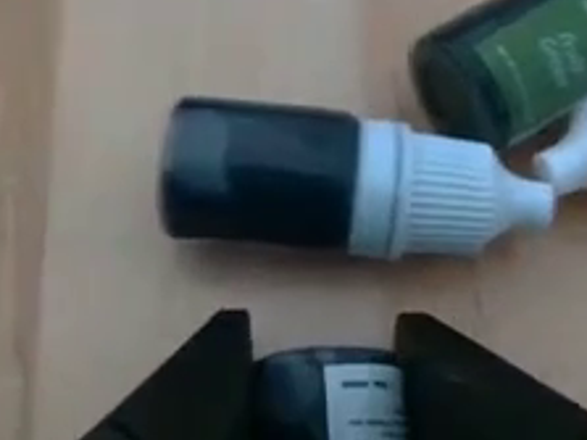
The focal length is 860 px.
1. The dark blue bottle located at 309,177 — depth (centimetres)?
9.5 centimetres
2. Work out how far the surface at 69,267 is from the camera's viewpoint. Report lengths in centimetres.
10.7 centimetres
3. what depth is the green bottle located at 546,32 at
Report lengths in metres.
0.099 metres
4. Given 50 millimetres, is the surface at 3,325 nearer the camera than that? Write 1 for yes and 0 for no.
0
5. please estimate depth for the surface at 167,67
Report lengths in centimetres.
11.5 centimetres
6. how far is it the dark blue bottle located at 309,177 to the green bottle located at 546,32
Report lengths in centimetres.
3.2 centimetres
